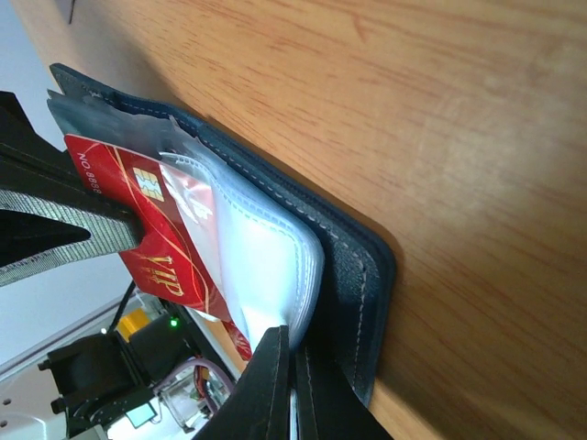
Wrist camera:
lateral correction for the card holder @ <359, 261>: Right.
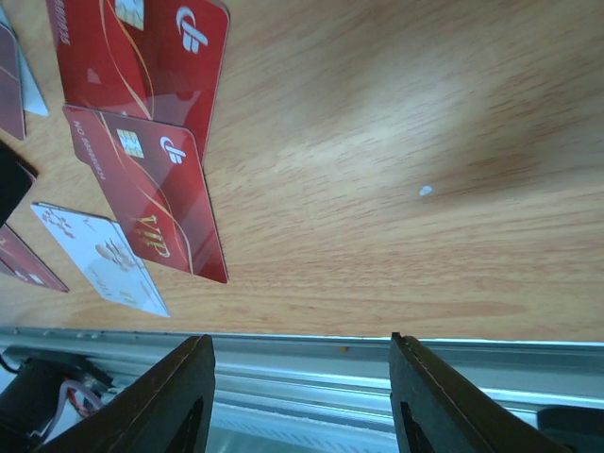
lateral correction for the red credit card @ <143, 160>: Left.
